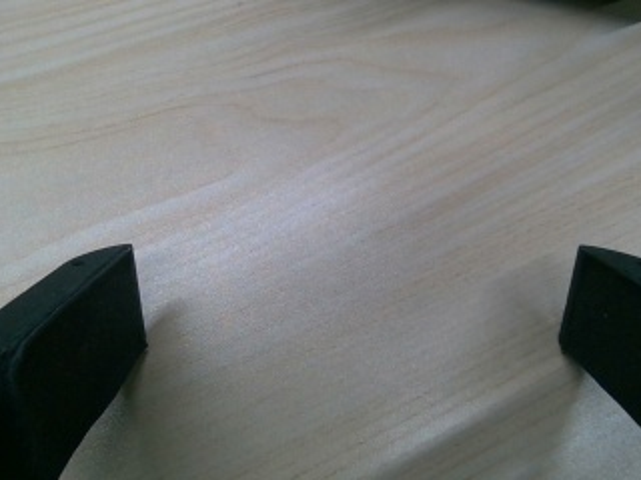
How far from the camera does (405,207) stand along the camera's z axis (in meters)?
0.124

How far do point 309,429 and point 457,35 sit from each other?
141 millimetres

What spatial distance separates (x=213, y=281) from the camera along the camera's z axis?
0.113 meters

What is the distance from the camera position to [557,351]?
0.348 ft

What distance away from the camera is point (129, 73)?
14.6cm

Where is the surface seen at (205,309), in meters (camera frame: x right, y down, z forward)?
(-0.029, 0.017, 0.110)

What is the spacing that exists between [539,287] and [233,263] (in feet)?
0.266

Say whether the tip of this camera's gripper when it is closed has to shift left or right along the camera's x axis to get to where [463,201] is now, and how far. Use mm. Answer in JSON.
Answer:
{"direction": "right", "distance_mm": 34}

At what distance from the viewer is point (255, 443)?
0.317 feet

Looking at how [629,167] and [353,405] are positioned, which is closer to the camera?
[353,405]

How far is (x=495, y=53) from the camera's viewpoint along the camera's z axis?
0.504 ft

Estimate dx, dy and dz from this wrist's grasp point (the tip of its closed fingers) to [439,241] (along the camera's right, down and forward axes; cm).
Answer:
(2.5, -0.7, 0.6)

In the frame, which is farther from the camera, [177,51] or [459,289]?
[177,51]

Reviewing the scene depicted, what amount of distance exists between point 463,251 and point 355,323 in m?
0.036

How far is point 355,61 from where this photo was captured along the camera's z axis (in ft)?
0.492

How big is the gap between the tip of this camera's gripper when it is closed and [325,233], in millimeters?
13

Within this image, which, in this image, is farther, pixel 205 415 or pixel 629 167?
pixel 629 167

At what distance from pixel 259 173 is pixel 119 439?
3.01 inches

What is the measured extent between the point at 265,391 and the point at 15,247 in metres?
0.080

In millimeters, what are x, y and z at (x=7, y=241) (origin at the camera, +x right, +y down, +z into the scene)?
(-87, 0, 118)

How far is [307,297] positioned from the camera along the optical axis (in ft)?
0.366

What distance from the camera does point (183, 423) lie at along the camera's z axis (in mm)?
98

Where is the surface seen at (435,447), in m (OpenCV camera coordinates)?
(0.026, 0.046, 0.097)

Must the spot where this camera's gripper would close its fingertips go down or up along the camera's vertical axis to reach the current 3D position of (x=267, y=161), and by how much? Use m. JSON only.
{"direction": "up", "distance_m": 0.031}

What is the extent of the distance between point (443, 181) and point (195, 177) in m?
0.073
